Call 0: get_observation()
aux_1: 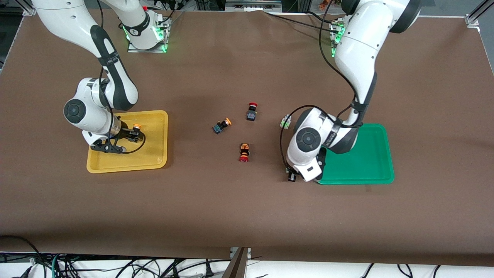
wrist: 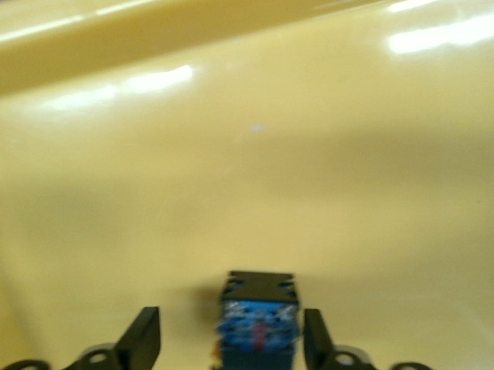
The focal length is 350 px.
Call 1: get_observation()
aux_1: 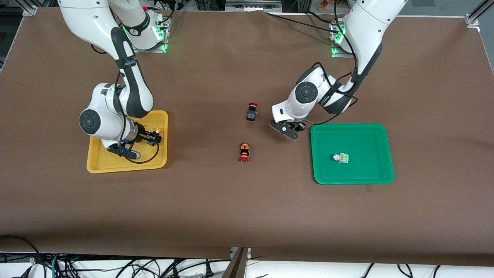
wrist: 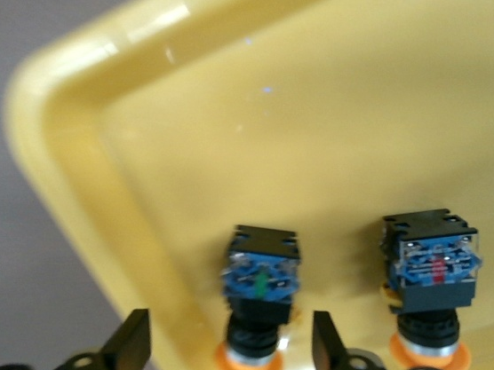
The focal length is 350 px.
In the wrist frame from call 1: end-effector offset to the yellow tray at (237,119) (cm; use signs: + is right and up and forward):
(+0.1, +9.8, +1.5)
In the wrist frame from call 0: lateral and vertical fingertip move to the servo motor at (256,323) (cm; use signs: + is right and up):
(+1.1, +0.7)
